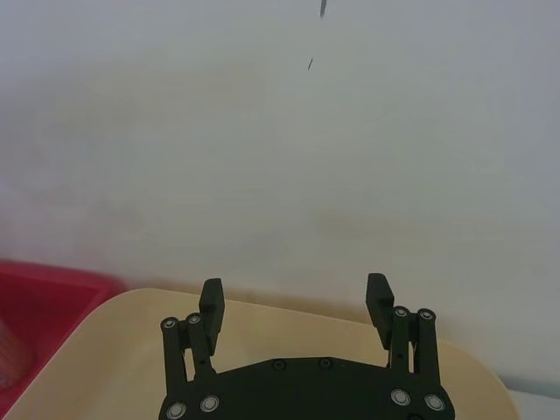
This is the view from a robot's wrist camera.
direct distance the surface at (249, 347)–the surface at (383, 241) (centimetres) = 18.2
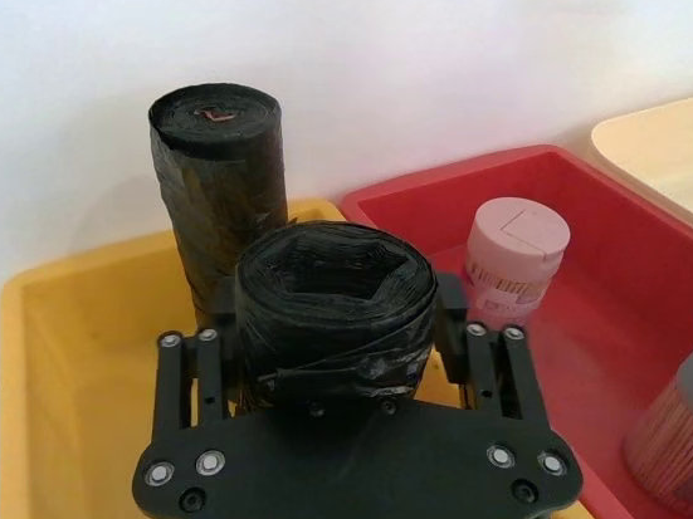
direct distance the surface at (682, 404)–the surface at (147, 48) (centimetres) = 28.0
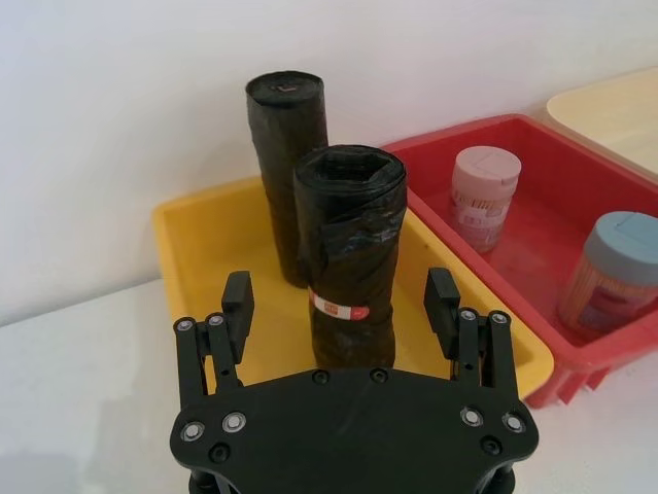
direct distance the surface at (389, 43)–the surface at (613, 175) (centimetres) = 21.8
